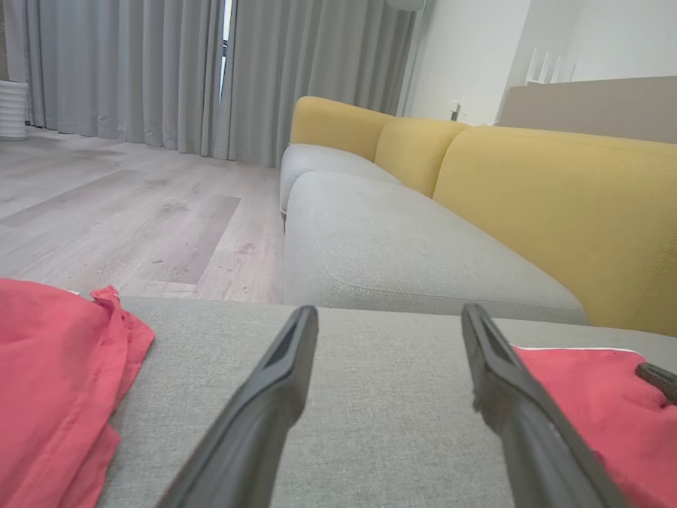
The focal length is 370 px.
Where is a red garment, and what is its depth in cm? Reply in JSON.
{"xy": [27, 352], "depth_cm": 18.2}
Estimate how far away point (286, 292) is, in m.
0.75
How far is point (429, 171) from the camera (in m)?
1.67
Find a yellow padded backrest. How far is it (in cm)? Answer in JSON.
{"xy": [642, 219], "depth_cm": 69.9}
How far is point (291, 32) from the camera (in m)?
2.94
